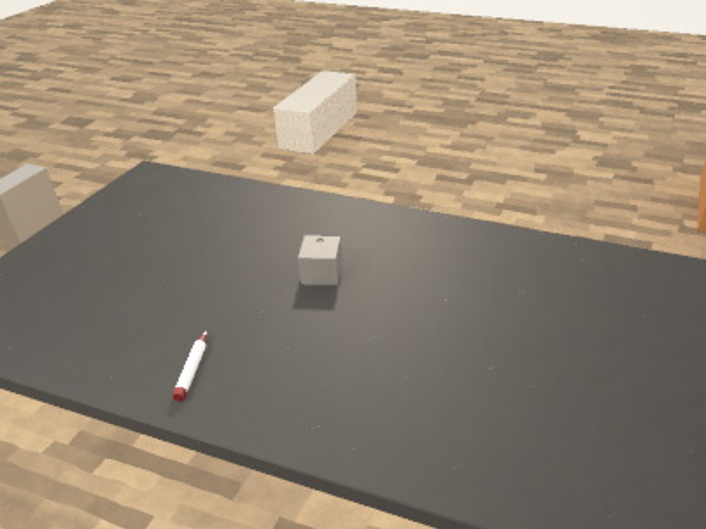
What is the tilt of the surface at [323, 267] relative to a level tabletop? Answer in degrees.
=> 88
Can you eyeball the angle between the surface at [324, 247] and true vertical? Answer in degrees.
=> 89
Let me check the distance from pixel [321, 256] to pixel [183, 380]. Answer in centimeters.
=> 29.5
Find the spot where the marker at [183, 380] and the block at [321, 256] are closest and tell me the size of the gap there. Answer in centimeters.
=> 17.9
